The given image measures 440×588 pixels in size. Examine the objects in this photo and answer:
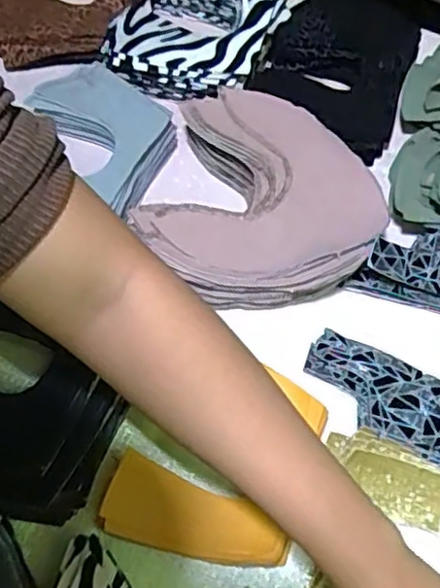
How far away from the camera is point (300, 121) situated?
0.557 meters

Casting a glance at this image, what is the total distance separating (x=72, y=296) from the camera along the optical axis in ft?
1.032

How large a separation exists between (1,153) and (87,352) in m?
0.111

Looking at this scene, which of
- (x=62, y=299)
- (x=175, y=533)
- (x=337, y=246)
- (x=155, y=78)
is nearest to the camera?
(x=62, y=299)

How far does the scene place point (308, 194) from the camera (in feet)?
1.757

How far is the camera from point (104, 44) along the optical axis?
58.9cm

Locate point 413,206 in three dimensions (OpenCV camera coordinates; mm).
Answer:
(164, -74, 566)

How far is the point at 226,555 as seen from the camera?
17.75 inches

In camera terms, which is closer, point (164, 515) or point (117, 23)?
point (164, 515)

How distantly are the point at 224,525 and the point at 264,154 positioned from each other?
0.293 metres

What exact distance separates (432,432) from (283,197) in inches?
8.36

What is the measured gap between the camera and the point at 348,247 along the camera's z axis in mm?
508

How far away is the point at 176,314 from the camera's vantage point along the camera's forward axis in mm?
329

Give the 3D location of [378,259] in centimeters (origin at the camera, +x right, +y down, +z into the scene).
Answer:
(12.3, -2.7, 51.9)

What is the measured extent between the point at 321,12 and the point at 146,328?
440mm

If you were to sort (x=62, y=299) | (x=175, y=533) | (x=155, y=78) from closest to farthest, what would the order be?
(x=62, y=299) < (x=175, y=533) < (x=155, y=78)

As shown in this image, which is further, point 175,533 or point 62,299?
point 175,533

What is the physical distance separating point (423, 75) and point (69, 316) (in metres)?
0.424

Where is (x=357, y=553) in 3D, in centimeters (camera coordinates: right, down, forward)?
(6.9, 13.0, 33.3)

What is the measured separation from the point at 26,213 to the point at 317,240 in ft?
0.918

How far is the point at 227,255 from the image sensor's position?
20.07 inches

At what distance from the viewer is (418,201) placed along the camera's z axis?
561mm

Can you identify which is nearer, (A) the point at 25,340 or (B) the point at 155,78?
(A) the point at 25,340
